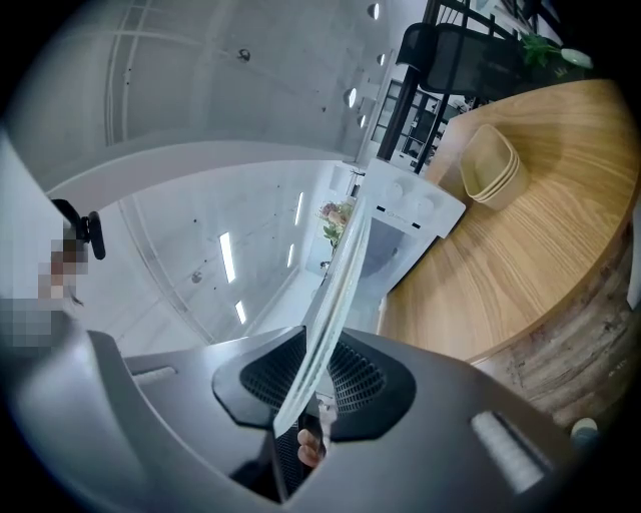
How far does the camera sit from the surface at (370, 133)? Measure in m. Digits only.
4.49
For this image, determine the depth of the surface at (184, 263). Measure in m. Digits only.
2.37
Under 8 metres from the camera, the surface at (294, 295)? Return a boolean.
true
